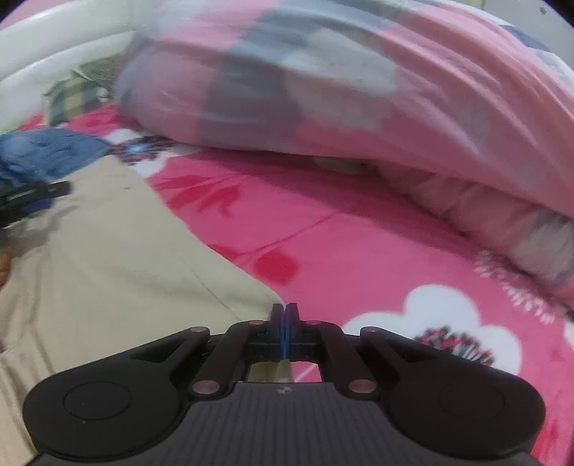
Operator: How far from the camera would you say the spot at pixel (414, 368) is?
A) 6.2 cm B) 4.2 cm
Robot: A
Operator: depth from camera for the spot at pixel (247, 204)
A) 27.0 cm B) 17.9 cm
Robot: A
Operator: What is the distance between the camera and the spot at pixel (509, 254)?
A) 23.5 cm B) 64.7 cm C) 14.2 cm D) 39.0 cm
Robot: A
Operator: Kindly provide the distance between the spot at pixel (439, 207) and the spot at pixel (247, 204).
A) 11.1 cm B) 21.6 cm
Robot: B
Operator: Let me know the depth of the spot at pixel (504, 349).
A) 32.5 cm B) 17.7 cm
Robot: B
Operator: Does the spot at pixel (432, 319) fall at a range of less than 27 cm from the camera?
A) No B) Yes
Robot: B
